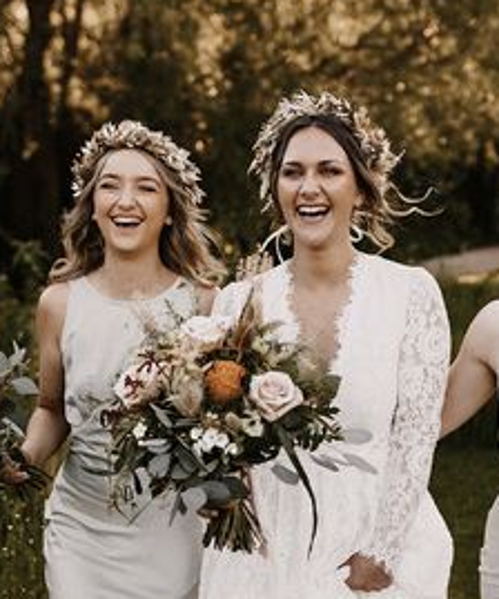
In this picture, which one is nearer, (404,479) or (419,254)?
(404,479)

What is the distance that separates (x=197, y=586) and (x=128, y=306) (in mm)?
949

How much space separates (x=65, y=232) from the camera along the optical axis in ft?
17.0

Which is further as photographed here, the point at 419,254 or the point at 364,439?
the point at 419,254

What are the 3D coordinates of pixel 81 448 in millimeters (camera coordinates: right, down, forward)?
(-532, 473, 4839)

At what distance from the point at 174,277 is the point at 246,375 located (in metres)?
1.20

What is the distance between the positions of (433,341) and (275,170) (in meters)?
0.72

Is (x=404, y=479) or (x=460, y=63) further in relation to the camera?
(x=460, y=63)

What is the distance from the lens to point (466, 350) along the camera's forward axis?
4.95 metres

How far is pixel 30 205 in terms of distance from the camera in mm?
15685

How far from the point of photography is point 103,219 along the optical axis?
5.03 metres

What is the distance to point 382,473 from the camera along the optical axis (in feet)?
15.0

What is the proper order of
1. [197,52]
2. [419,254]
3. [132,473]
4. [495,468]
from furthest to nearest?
[419,254], [197,52], [495,468], [132,473]

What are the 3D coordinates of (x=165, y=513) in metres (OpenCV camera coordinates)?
(-0.26, 0.66, 4.71)

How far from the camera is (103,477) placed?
4.76 meters

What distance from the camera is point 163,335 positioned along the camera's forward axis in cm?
415

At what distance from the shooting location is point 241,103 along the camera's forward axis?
14584 mm

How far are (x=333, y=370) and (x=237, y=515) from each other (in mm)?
616

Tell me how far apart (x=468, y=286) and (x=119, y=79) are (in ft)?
12.4

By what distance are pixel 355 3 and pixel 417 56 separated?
789 mm

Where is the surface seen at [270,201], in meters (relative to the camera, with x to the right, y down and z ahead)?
(0.07, -0.31, 4.93)

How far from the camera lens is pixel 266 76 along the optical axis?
14.6m

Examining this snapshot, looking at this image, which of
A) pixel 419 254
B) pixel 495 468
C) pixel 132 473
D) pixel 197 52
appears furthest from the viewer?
pixel 419 254
